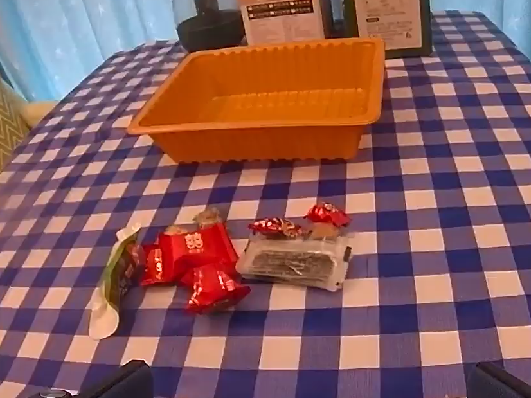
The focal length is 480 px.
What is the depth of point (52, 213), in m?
0.51
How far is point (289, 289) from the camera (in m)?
0.38
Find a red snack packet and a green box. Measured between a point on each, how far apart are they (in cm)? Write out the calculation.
Red snack packet: pixel (324, 213), depth ≈ 41.7 cm
Green box: pixel (388, 4), depth ≈ 62.2 cm
Gap in the image plane ≈ 33.7 cm
Depth gap = 62.2 − 41.7 = 20.5 cm
Straight-line distance = √(gap in the image plane² + depth gap²) = √(33.7² + 20.5²) = 39.4 cm
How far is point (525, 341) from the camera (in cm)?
30.8
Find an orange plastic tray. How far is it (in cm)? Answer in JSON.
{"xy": [306, 99], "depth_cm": 60.3}
